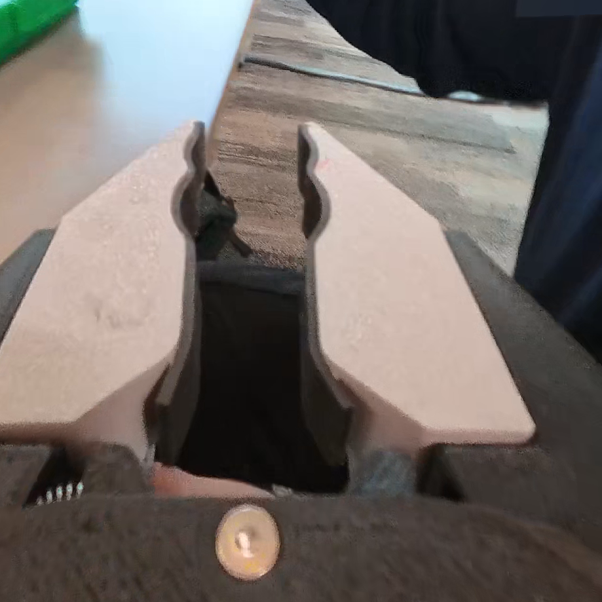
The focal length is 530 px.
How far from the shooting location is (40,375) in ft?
0.23

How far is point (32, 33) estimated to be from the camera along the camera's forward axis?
36.2 centimetres

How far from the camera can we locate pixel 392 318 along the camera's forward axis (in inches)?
3.22

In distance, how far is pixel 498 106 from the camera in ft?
6.82

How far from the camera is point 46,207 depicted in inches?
10.25

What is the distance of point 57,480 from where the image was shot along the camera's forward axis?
67 millimetres

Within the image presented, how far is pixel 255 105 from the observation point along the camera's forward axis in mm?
1769

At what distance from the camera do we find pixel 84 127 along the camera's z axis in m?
0.31

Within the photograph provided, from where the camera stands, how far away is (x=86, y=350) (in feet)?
0.24
